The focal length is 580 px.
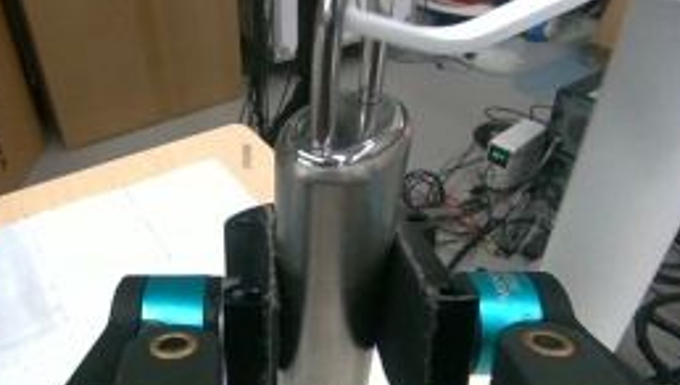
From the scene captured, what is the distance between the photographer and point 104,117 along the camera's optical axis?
1985 millimetres

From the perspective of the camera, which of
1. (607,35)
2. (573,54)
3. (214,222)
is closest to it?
(214,222)

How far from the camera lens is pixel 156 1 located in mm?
1931

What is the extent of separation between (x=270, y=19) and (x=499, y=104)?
1.17 metres

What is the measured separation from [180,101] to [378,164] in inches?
86.96

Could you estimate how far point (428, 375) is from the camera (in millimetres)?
81

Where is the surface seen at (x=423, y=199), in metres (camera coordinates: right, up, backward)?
(0.243, -0.022, -1.772)

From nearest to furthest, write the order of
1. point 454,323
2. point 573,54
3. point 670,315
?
1. point 454,323
2. point 670,315
3. point 573,54

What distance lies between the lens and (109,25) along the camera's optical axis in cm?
185.2

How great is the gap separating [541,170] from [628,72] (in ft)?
5.78

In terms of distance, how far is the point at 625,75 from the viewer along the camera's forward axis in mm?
101

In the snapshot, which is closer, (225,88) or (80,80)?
(80,80)

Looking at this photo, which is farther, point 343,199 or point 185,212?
point 185,212

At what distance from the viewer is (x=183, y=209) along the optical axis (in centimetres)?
70.1

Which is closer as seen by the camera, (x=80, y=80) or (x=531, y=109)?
(x=80, y=80)

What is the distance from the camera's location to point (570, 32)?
2.94 metres

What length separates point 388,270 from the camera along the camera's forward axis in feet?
0.31

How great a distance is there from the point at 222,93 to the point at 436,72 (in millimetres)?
930

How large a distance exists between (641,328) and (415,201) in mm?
700

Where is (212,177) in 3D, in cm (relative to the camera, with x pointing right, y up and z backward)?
(-17.3, 1.9, -75.9)

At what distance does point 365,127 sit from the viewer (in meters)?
0.08

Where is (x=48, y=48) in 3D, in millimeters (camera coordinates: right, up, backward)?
(-927, 460, -1750)
